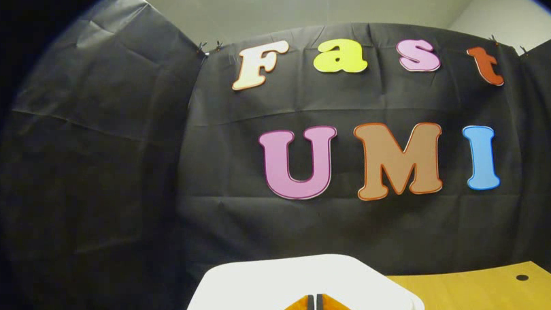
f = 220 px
1. Camera distance of the spot at pixel <437, 229>? Roughly is fine.
56cm
2. When you look at this photo, can you tell me which of the two, the spot at pixel <460, 106> or the spot at pixel <252, 249>, is positioned farther away from the camera that took it?
the spot at pixel <252, 249>
3. Need depth of the spot at pixel <183, 218> from the camera. Roughly is fine.
89cm
4. Checking: how far is the spot at pixel <492, 205> from my camera right now? Roughly is fine.
45cm
5. I want to know how far the spot at pixel <437, 229> is from the spot at pixel <317, 242>. Roughly is fine.
46cm
6. What distance is there between the spot at pixel <252, 249> and the spot at pixel <479, 107>? Roughly is fine.
113cm
